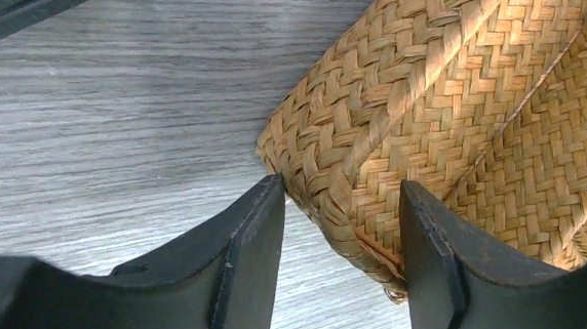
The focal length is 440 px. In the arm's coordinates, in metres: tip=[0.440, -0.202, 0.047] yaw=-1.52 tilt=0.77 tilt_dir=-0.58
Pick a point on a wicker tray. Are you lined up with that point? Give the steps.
Wicker tray: pixel (537, 79)
Where the gripper would land if lowered straight down: (304, 162)
Offset right in the picture ≈ 0.126 m
Offset up in the picture ≈ 0.024 m
Picture right, in the arm's axes = (cos(yaw), sin(yaw)) = (cos(-1.52), sin(-1.52)) = (0.051, -0.999)
Picture up, in the arm's axes = (-sin(yaw), cos(yaw)) = (0.999, 0.051)
Move = offset right × picture right + offset up × picture up = 0.126 × (0.051, -0.999) + 0.024 × (0.999, 0.051) = (0.030, -0.125) m
New position = tip + move = (0.440, -0.202) + (0.030, -0.125) = (0.470, -0.327) m
Distance to move = √(0.030² + (-0.125)²) = 0.129 m
Lined up (within 0.02 m)? 0.129 ≥ 0.02, so no
